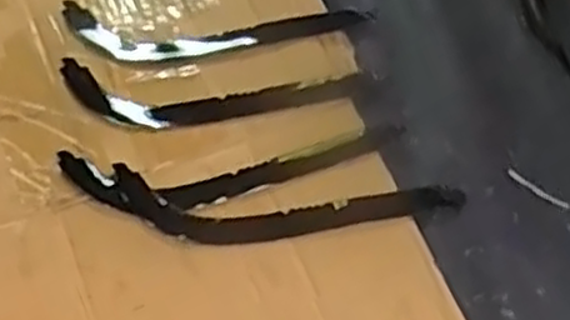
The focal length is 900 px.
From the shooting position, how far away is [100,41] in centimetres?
62.5

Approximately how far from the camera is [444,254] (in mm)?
540

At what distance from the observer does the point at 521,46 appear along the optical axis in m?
0.612

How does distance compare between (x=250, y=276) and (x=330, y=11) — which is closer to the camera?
(x=250, y=276)

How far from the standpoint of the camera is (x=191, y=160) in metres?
0.574

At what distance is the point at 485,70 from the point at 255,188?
0.179 metres

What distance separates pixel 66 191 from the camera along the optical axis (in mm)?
567

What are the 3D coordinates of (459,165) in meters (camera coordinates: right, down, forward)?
(0.113, 0.004, 0.582)

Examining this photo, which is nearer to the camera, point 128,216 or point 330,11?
point 128,216

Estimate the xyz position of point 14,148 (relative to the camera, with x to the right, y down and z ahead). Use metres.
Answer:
(-0.176, -0.008, 0.581)

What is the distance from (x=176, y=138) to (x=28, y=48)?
5.12 inches

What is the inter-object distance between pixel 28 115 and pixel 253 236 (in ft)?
0.580

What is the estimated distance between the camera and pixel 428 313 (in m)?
0.508

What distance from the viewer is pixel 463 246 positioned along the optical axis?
0.540 meters

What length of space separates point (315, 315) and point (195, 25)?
0.233 metres

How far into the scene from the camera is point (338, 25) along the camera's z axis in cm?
62.1

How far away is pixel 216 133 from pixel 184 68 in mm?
56

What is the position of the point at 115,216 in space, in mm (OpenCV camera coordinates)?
(-105, 35, 555)

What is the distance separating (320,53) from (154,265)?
0.603 ft

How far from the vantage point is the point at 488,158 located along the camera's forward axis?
580mm

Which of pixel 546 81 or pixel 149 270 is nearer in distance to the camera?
pixel 149 270
